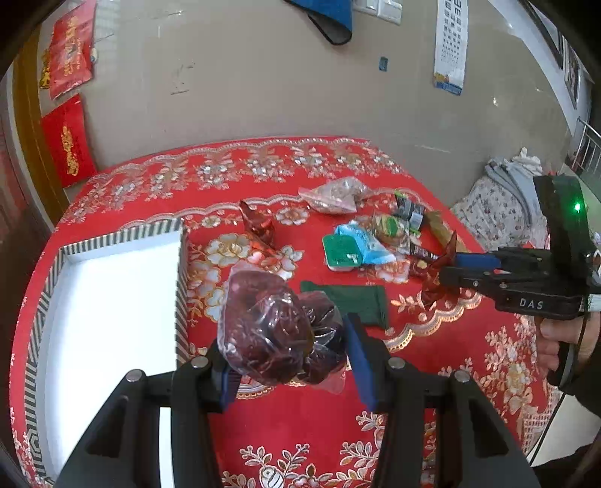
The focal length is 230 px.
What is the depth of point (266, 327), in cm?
7.7
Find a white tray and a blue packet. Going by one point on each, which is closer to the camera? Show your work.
White tray: at (111, 314), depth ~ 19.7 cm
Blue packet: at (374, 253), depth ~ 27.1 cm
Comparison: 19.7 < 27.1
Answer: white tray
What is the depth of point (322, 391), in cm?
18.1
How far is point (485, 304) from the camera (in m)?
0.253
